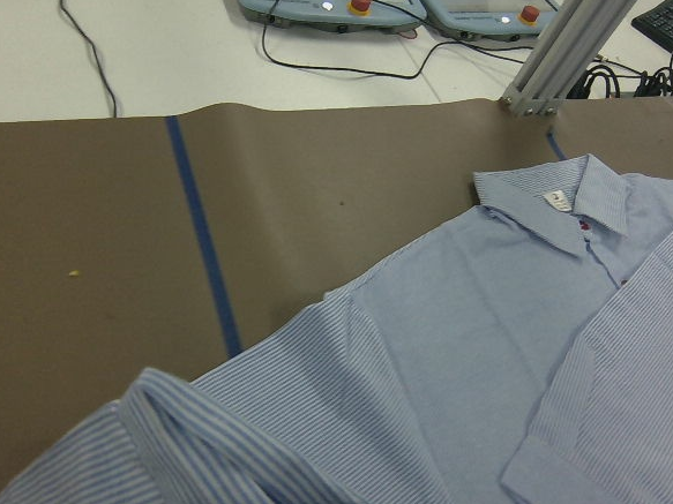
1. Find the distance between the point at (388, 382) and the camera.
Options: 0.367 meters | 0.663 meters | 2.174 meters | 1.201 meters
0.367 meters
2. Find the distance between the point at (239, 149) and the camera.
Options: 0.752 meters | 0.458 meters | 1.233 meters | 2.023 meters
0.458 meters
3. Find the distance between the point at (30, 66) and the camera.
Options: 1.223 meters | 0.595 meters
0.595 meters
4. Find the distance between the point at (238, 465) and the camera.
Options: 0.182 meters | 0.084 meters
0.182 meters
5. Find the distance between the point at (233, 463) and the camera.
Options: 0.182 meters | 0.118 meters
0.182 meters
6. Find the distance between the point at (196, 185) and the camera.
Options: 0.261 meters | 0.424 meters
0.424 meters
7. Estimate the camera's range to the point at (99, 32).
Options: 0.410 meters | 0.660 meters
0.660 meters
